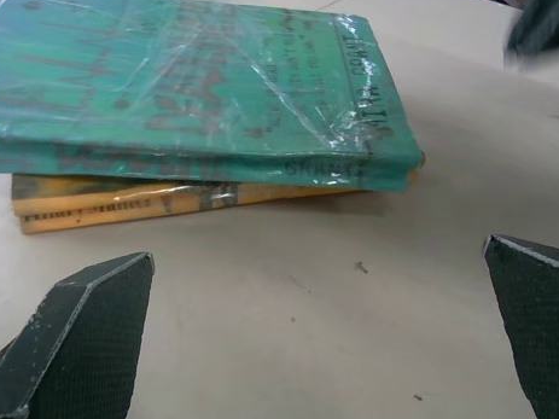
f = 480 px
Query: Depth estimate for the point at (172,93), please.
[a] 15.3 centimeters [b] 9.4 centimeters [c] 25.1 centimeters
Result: [c]
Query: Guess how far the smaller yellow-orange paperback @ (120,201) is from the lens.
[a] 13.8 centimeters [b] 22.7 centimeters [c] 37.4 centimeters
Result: [b]
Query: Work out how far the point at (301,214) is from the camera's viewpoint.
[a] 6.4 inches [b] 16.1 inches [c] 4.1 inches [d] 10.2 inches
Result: [d]
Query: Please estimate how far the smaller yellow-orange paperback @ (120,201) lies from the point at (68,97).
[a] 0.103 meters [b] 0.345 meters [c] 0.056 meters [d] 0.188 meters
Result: [c]
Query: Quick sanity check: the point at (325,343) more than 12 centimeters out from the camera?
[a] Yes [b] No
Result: [a]
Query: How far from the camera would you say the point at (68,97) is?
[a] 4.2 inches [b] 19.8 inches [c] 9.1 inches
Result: [c]
